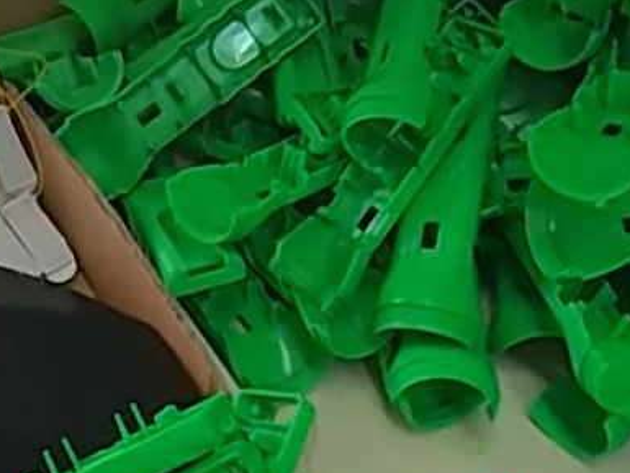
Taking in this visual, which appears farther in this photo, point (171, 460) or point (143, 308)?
point (143, 308)

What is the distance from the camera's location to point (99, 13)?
608 mm

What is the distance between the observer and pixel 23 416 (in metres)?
0.457

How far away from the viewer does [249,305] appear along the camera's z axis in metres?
0.543

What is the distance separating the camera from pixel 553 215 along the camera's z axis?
48.9 centimetres

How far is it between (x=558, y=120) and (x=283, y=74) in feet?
0.542

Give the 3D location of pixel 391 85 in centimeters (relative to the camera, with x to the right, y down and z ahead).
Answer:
(3.5, -7.0, 47.8)

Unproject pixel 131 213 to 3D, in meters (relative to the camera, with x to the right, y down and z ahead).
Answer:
(-0.101, -0.013, 0.548)

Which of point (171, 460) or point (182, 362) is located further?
point (182, 362)

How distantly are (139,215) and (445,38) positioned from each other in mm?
183

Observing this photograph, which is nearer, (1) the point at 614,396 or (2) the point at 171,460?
(2) the point at 171,460

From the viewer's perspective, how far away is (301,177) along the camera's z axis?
52.0 centimetres

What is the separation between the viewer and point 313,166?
1.726 feet

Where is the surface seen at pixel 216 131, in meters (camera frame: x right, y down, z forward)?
(-0.058, -0.061, 0.591)

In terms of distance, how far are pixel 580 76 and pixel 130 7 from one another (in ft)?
0.911

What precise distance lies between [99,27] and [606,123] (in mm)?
308

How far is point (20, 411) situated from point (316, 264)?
0.163m

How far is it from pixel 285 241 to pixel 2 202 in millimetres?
171

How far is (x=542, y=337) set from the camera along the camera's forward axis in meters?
0.514

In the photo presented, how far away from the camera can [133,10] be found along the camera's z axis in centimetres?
62.4

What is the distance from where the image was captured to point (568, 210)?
492 mm
